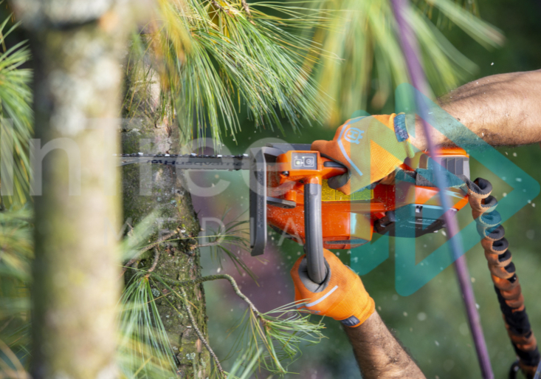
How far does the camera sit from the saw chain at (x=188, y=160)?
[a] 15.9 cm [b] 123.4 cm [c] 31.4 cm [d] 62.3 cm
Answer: d
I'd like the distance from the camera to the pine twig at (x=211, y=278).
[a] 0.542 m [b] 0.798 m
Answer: a
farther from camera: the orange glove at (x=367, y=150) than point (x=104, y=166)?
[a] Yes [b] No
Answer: a
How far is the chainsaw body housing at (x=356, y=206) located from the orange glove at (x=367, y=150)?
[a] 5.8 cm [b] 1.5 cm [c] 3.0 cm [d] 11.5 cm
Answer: d
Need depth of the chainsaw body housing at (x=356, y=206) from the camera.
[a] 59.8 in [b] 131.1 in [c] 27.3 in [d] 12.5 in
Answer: c
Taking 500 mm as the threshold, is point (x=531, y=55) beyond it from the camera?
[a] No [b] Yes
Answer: b
